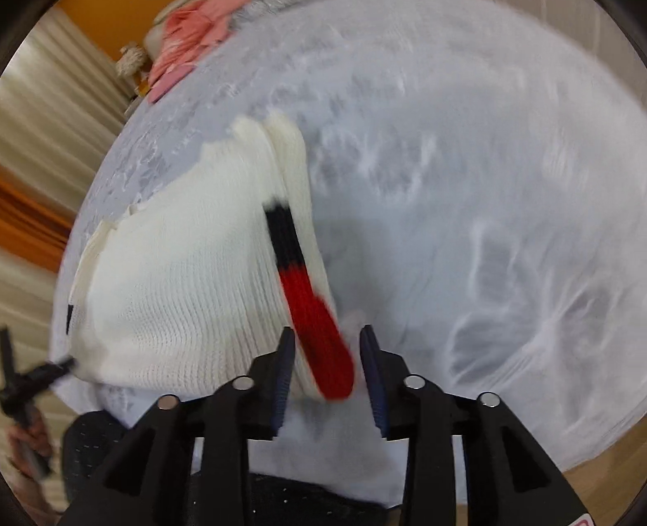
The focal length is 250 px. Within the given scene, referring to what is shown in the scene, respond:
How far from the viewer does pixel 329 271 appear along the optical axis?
0.597 ft

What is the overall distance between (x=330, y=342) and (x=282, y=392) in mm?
64

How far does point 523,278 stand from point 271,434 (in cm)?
16.9

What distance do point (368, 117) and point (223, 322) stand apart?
9.22 inches

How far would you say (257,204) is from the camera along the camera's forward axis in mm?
201

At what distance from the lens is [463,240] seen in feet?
0.513

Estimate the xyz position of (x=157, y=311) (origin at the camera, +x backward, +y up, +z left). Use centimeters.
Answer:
(-19.7, -4.3, 15.2)

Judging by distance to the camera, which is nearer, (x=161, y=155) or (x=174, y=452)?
(x=174, y=452)

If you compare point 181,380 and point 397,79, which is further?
point 397,79

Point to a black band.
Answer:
[285,238]

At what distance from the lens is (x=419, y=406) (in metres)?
0.063

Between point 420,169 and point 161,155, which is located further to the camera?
point 161,155

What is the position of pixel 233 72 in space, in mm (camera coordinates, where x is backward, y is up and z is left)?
(-461, 458, 216)

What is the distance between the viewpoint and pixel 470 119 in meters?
0.190

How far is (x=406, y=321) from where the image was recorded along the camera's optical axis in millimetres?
151

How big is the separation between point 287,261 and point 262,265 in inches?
1.16

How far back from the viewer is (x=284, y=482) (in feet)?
0.400

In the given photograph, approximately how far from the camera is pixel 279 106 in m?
0.297
